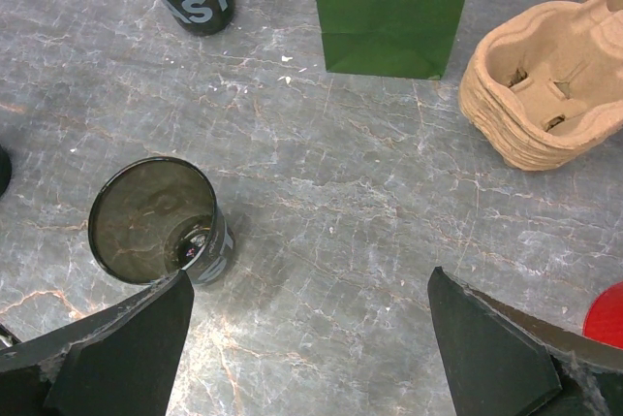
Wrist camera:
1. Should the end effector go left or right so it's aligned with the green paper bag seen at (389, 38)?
Right, no doubt.
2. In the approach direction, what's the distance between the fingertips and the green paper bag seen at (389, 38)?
Looks like 262 mm.
